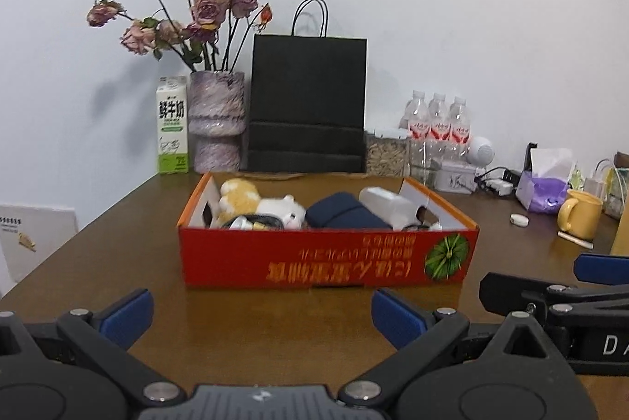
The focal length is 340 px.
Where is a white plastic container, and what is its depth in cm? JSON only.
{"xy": [390, 204], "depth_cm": 43.7}
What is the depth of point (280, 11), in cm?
76.1
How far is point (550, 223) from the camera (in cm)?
54.4
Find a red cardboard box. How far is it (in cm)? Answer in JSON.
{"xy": [326, 259], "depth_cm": 33.9}
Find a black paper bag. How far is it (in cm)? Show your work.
Location: (307, 105)
Edge pixels: (248, 103), (364, 103)
Span in the image = 364 - 248 = 116 px
True span ≈ 25.8 cm
Depth = focal length * true span / span in the image = 340 * 25.8 / 116 = 75.6 cm
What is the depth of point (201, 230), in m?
0.326
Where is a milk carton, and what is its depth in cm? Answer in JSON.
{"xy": [173, 132], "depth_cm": 79.1}
